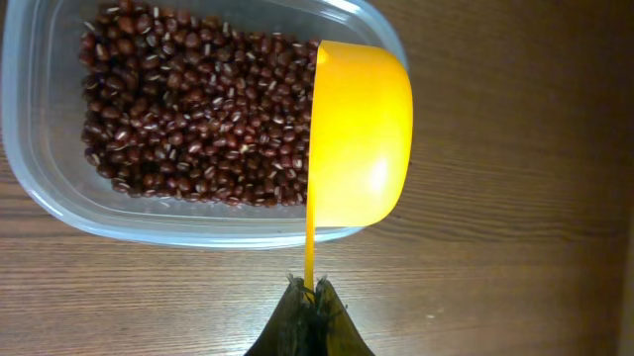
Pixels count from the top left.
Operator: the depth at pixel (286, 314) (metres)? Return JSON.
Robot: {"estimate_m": 0.069}
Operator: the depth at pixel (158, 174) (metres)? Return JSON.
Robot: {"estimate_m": 0.153}
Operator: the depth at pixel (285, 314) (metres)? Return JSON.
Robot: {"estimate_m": 0.069}
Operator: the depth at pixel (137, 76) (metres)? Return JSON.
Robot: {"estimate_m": 0.147}
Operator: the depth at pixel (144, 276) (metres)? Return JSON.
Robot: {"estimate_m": 0.190}
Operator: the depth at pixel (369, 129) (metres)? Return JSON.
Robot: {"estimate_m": 0.105}
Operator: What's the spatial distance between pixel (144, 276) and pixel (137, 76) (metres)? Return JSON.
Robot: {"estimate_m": 0.116}
